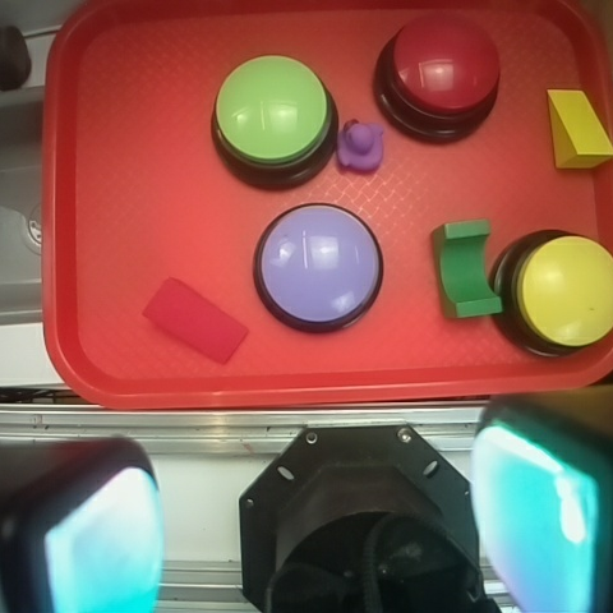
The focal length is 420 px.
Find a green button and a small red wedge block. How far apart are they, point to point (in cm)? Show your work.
Green button: pixel (272, 115), depth ≈ 25.3 cm
Small red wedge block: pixel (196, 321), depth ≈ 27.4 cm
Gap in the image plane ≈ 13.6 cm
Depth gap = 27.4 - 25.3 = 2.1 cm
Straight-line distance = sqrt(gap in the image plane^2 + depth gap^2) = sqrt(13.6^2 + 2.1^2) = 13.8 cm
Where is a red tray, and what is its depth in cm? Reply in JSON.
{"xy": [101, 153], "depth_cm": 28.8}
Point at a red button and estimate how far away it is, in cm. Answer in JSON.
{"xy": [441, 67], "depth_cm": 25.8}
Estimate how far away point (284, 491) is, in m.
0.257
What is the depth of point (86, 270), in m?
0.285
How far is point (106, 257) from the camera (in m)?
0.286
